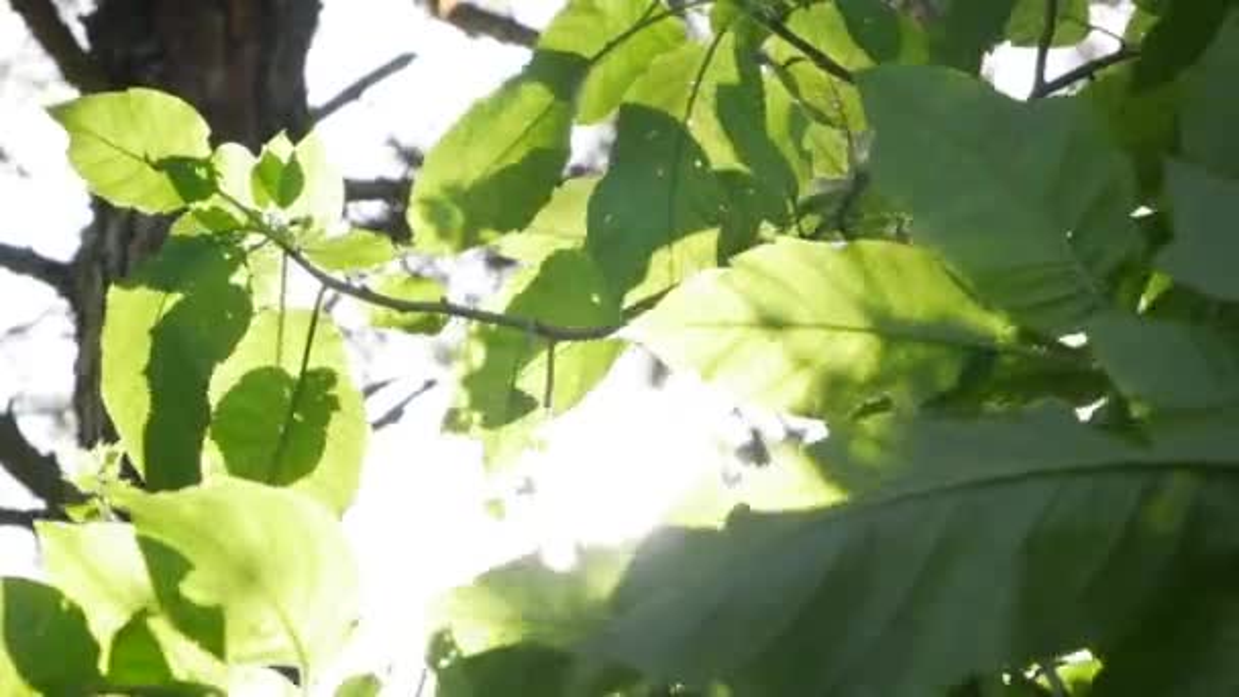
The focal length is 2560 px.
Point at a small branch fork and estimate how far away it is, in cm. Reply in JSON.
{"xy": [451, 306], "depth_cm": 90.0}
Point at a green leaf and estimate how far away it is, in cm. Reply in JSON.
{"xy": [824, 325], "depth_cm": 66.1}
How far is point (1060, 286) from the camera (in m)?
0.636
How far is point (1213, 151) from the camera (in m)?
0.633
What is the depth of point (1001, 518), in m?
0.564
